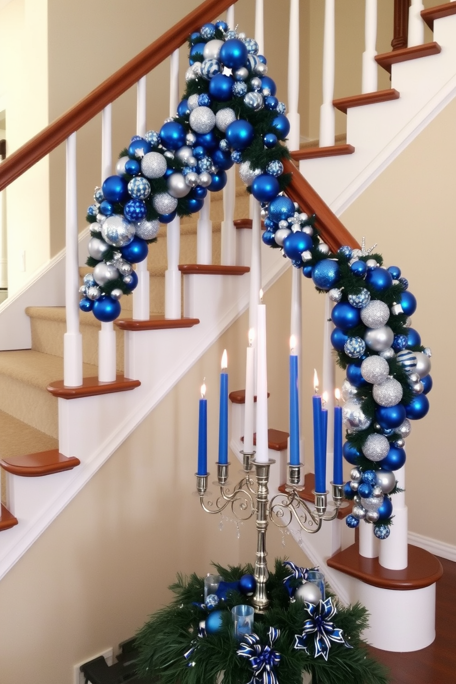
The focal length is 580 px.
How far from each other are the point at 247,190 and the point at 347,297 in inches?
16.3

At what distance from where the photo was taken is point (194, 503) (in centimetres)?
188

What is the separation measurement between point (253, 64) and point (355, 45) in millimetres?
2728

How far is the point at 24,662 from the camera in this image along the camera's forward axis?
153 centimetres

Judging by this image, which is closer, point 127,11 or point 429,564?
point 429,564

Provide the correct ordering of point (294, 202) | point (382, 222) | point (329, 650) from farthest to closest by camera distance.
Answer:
point (382, 222) > point (294, 202) > point (329, 650)

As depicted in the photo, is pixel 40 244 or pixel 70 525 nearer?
pixel 70 525

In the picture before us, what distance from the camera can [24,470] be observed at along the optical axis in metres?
1.47

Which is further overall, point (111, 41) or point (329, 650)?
point (111, 41)

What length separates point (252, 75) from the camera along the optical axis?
1.41 metres

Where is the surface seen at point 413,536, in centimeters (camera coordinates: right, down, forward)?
(88, 92, 272)

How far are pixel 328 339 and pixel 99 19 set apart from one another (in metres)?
2.22

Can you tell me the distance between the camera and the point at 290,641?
3.59ft

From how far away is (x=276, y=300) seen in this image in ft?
7.13

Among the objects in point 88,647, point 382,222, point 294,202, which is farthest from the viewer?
point 382,222

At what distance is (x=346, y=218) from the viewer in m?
2.85

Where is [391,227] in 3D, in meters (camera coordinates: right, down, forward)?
(0.77, -0.54, 2.71)

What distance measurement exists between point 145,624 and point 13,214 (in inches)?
93.4

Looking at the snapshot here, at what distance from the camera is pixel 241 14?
11.4 feet

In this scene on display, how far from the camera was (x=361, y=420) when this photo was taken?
1159 mm

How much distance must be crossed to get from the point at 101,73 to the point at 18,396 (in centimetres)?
172

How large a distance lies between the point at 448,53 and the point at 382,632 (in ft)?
5.73

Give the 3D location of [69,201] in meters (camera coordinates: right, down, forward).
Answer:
(-0.43, -0.38, 1.55)
